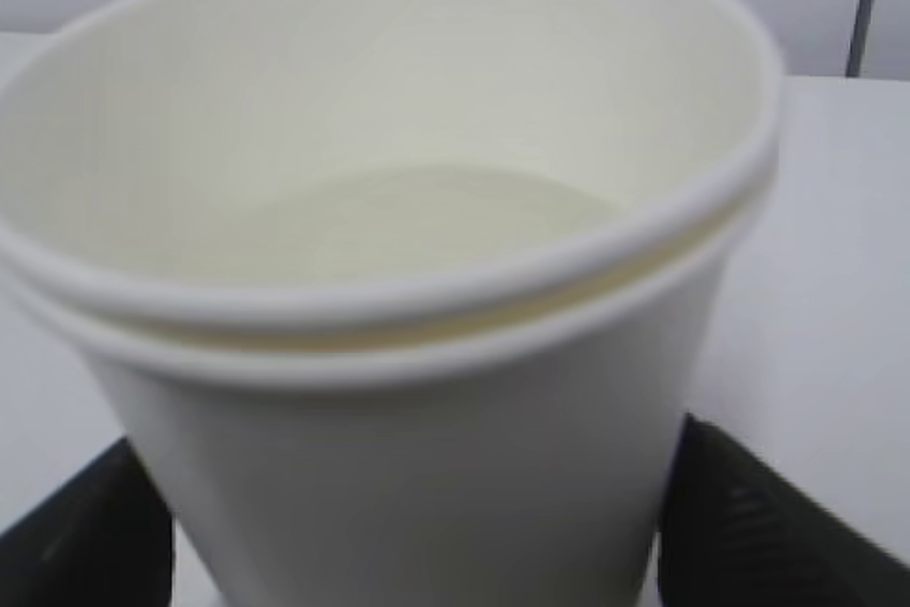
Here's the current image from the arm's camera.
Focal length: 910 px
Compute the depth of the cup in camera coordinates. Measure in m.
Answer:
Approximately 0.086 metres
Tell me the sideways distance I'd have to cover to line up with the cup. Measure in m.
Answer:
0.004 metres to the right
